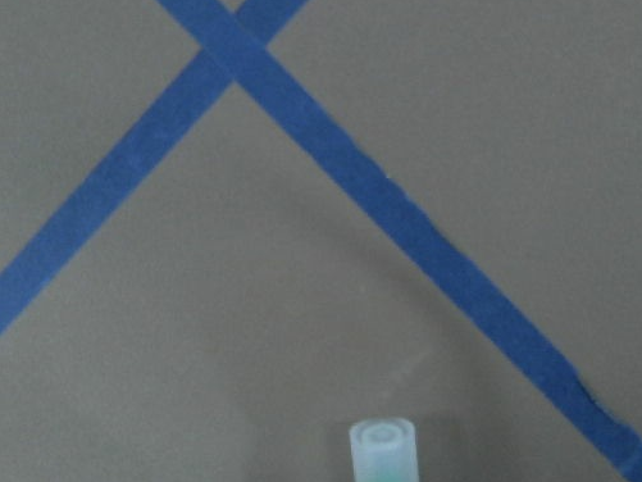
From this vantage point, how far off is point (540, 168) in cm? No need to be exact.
Approximately 14 centimetres.

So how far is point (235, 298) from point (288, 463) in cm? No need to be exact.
Around 5 centimetres, point to point.

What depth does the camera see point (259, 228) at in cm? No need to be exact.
Point (259, 228) sits about 15 centimetres away.

